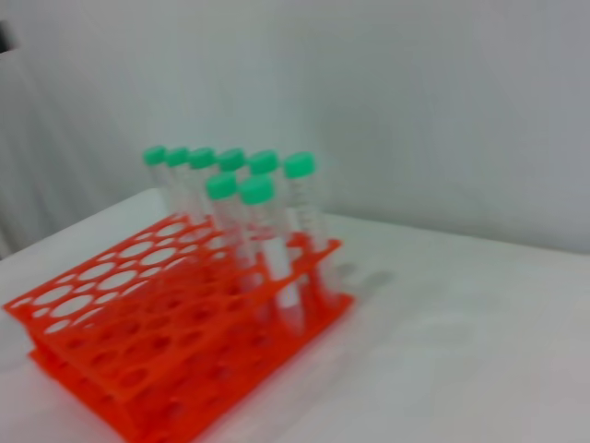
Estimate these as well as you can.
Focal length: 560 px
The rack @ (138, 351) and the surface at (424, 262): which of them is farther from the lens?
surface at (424, 262)
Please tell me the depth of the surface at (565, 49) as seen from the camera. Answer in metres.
0.37
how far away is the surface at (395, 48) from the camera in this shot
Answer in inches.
18
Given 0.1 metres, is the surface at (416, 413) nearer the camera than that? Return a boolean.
False
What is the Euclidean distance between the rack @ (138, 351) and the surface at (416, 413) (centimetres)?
17
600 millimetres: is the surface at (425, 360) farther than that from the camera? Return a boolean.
False
